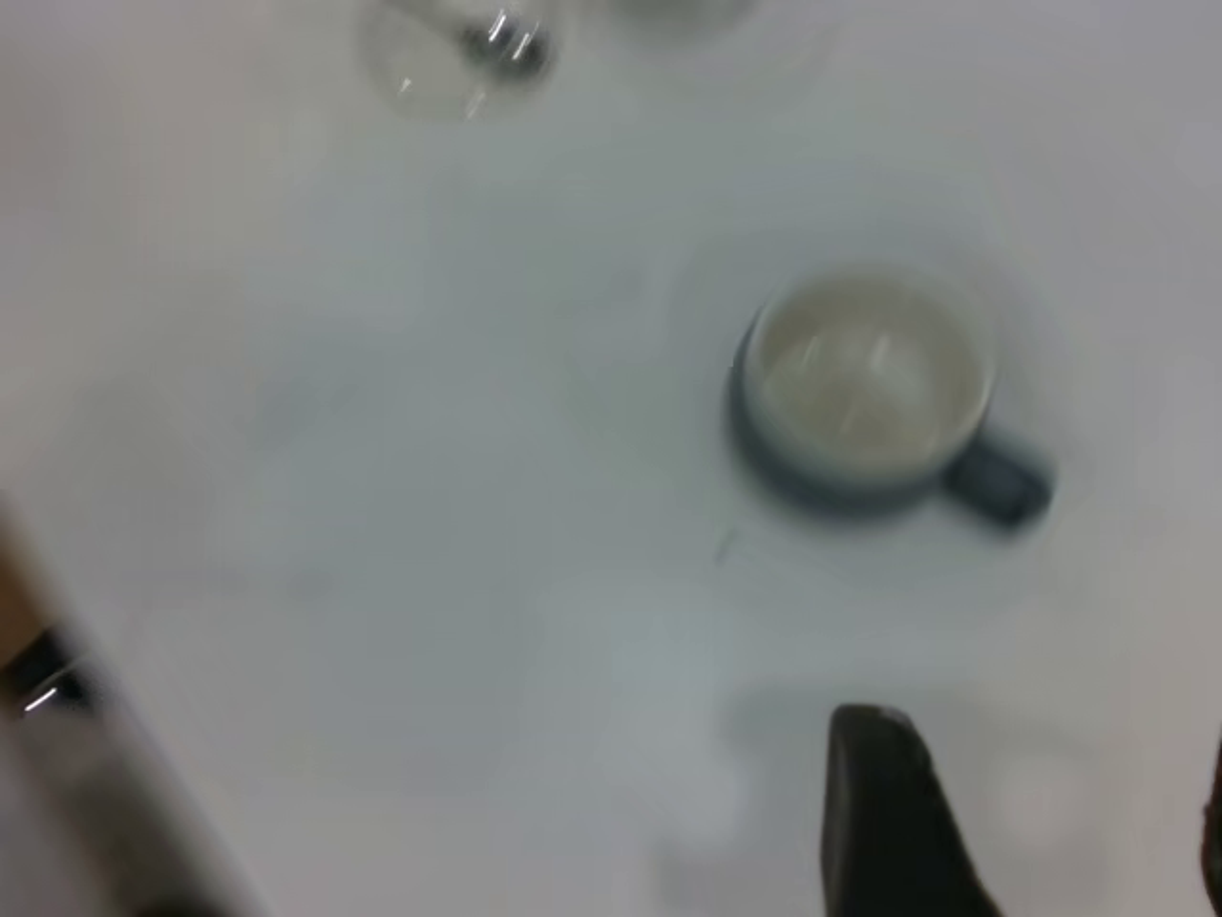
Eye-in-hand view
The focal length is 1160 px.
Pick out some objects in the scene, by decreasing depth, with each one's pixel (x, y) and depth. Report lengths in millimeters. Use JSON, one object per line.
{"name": "clear glass cup", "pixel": [411, 50], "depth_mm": 505}
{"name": "metal spoon", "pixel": [512, 50], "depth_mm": 501}
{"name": "gray ceramic mug", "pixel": [858, 386], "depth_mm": 381}

